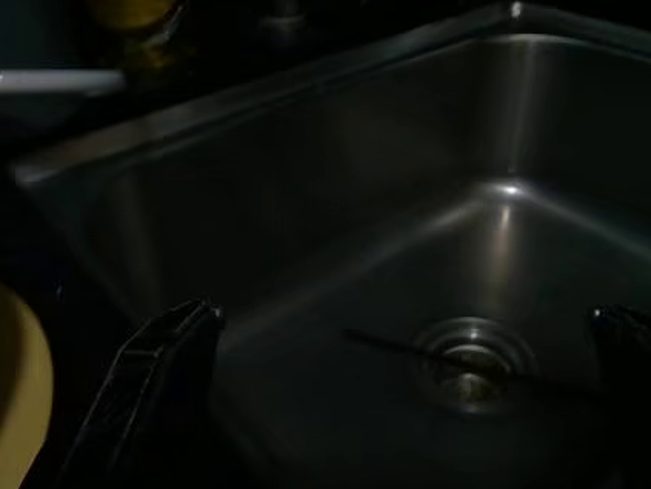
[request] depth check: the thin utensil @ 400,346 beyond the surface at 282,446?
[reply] Yep.
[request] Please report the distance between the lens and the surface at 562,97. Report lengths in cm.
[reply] About 62.1 cm.
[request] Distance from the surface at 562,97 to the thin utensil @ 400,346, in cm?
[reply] About 30.3 cm.
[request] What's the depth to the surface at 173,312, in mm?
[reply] About 102 mm.
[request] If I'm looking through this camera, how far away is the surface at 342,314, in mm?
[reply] About 587 mm.
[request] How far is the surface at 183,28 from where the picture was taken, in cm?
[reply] About 50.7 cm.
